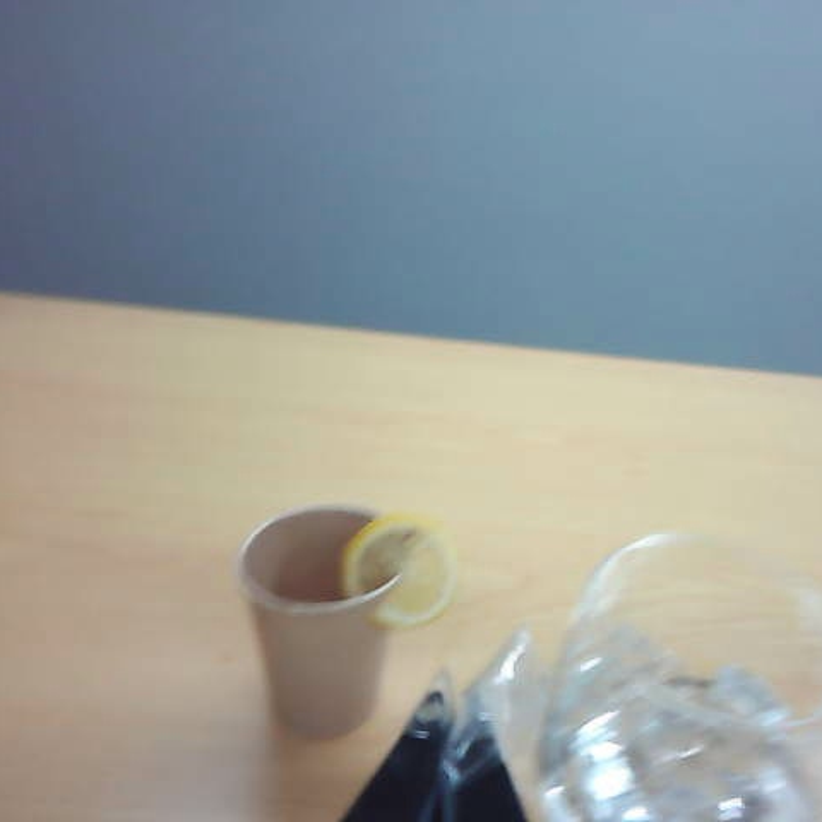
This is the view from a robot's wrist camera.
Checking: how far is the lemon slice at (398, 569) from my camera right now (inches)? Use a full sentence. The estimated depth of the lemon slice at (398, 569) from the camera is 13.6 inches.
How much do the fingers need to go left or right to get in line with the lemon slice at (398, 569) (inches)? Use a full sentence. The left/right gap between the gripper fingers and the lemon slice at (398, 569) measures 2.0 inches to the left.
How far must I push the gripper forward so the fingertips line up with the tan paper cup at (315, 641) (inches)? Use a full sentence. Looking down the gripper's axis, the fingertips are behind the tan paper cup at (315, 641) by 7.0 inches.
does the gripper need to shift left to line up with the tan paper cup at (315, 641)
Reply YES or NO. YES
